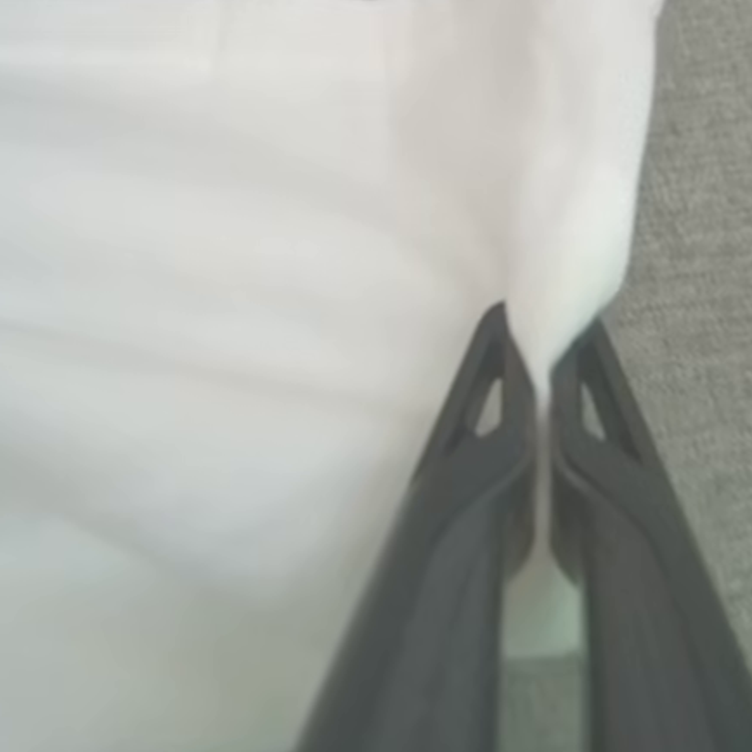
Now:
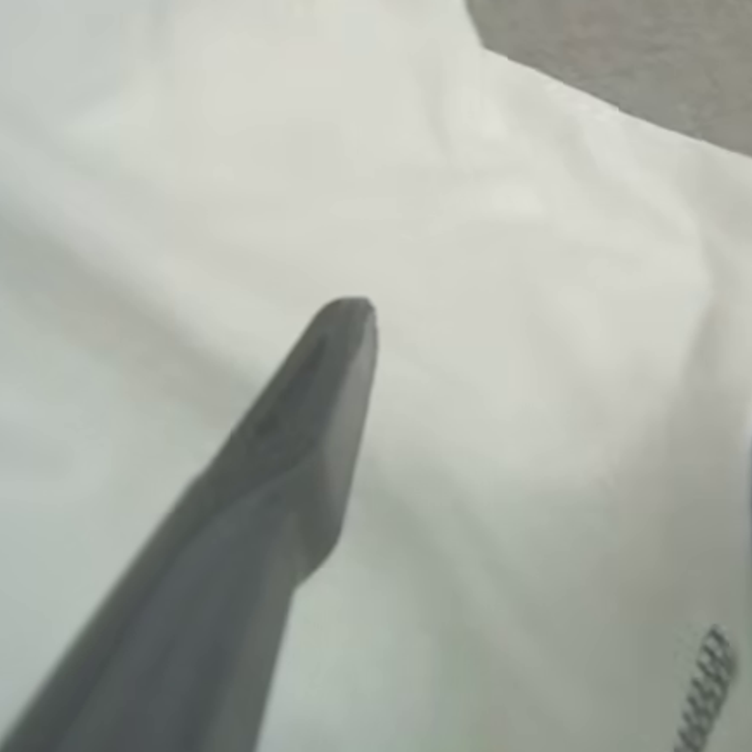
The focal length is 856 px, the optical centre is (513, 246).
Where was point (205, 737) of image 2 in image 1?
on the gripper
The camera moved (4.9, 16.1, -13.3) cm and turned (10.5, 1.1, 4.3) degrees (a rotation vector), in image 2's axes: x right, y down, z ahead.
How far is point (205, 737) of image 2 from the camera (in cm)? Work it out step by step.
Same point in image 1: it moves with the camera, so can't triangulate
Depth ≈ 6.2 cm
